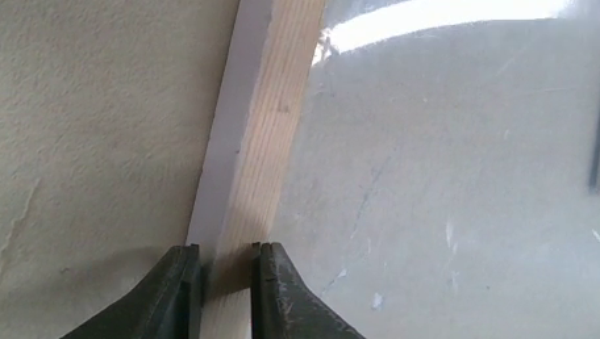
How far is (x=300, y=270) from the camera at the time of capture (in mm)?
185

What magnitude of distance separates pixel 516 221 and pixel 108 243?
16.4 cm

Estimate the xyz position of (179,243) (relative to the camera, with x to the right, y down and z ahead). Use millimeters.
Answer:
(-35, 21, 161)

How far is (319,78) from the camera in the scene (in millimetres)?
174

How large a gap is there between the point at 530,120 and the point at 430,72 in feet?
0.19

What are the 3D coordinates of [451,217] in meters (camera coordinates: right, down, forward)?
(0.056, 0.018, 0.217)

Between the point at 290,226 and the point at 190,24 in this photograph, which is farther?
the point at 290,226

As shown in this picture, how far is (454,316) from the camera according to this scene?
0.753ft

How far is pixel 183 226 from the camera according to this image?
0.526 feet

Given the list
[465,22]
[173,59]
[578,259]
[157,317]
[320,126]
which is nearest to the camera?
[157,317]

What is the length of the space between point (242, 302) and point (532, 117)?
0.457 feet

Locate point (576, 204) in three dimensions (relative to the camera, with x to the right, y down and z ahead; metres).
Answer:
(0.120, 0.015, 0.256)

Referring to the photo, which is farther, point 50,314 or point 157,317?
point 50,314

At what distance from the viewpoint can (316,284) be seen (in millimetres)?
190

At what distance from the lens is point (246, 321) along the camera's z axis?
0.537 ft

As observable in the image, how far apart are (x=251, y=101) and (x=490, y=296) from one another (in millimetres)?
145

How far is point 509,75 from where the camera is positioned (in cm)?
21.7

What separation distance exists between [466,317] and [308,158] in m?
0.11

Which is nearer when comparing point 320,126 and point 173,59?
point 173,59

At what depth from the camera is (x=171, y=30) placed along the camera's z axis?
0.15 meters

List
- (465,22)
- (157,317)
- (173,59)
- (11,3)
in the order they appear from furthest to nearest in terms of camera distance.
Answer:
(465,22), (173,59), (11,3), (157,317)

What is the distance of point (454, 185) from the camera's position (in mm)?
214

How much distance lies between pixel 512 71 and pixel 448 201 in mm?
55
